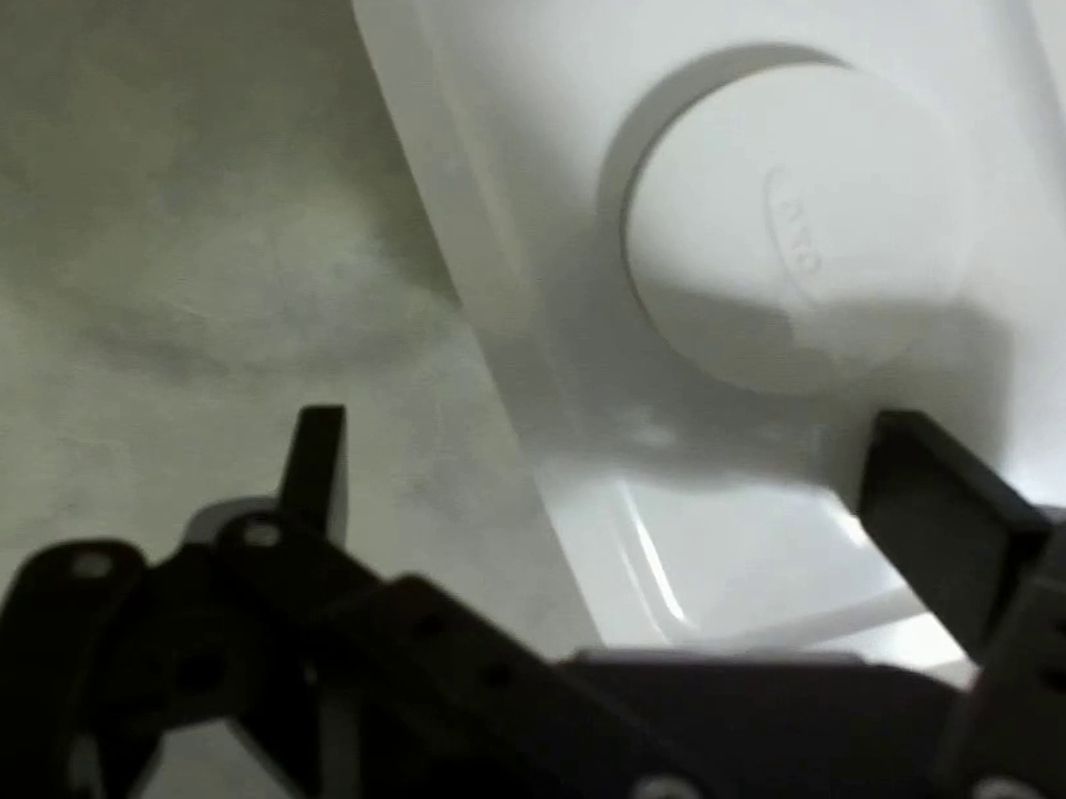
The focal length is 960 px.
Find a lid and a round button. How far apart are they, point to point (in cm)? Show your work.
Lid: at (760, 90), depth ≈ 14.7 cm
Round button: at (800, 210), depth ≈ 15.1 cm
Difference in the image plane ≈ 2.0 cm
Depth difference = 15.1 − 14.7 = 0.4 cm
Distance = √(difference in the image plane² + depth difference²) = √(2.0² + 0.4²) = 2.0 cm
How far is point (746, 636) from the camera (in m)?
0.170
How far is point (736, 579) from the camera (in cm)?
16.7
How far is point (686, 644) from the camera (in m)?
0.171
